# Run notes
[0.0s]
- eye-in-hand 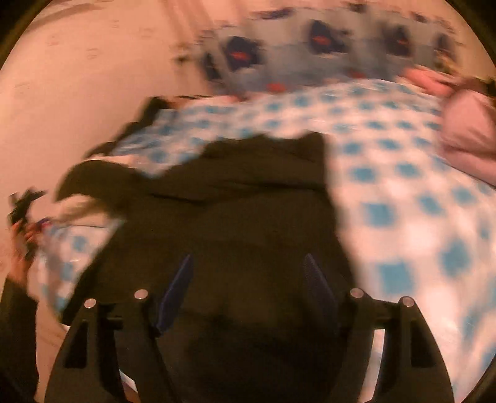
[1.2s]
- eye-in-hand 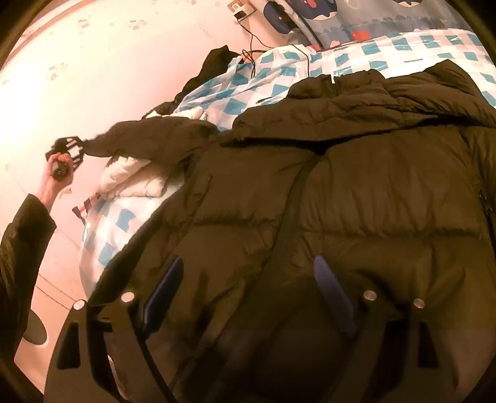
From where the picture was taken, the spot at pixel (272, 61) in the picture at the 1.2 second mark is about 558 mm away.
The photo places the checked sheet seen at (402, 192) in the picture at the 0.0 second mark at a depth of 269 mm.
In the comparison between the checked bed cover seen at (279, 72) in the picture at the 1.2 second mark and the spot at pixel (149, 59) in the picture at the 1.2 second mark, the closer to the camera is the checked bed cover seen at (279, 72) in the picture at the 1.2 second mark.
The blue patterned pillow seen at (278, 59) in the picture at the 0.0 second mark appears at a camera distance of 761 mm.
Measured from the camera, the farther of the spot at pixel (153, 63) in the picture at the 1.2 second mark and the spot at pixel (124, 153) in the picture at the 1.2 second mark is the spot at pixel (153, 63) in the picture at the 1.2 second mark.
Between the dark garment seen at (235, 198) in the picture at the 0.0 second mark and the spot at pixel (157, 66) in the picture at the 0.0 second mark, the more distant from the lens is the spot at pixel (157, 66) in the picture at the 0.0 second mark.
